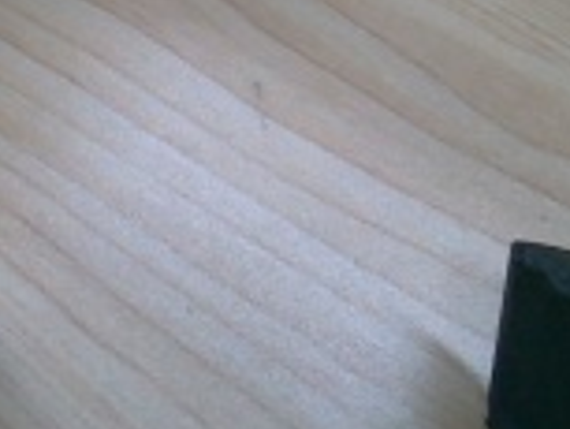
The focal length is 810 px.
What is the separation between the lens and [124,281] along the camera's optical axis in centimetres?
10.8

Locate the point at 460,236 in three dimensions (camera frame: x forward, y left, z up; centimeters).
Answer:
(12.1, -2.4, -0.3)

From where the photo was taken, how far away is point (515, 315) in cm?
9.0

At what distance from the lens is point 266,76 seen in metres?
0.13

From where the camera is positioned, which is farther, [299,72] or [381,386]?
[299,72]

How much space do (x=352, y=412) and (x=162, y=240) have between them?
3.4 cm

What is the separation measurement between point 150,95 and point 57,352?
0.146 ft

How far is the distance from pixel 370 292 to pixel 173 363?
0.03 meters

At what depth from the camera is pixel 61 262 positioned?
108 millimetres

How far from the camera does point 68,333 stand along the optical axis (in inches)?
4.07

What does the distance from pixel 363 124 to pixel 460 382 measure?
0.04 meters

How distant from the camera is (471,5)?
146 millimetres

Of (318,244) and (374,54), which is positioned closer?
(318,244)

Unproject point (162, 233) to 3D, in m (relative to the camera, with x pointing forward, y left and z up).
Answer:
(0.113, 0.017, -0.003)

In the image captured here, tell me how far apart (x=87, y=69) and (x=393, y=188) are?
50 millimetres

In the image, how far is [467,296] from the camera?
0.12 m

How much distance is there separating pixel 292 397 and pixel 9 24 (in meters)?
0.08

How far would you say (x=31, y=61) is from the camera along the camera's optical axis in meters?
0.12

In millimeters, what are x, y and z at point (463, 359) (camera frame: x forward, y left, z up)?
(111, -23, -19)

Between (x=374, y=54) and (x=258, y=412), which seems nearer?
(x=258, y=412)

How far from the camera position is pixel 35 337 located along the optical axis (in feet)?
0.34
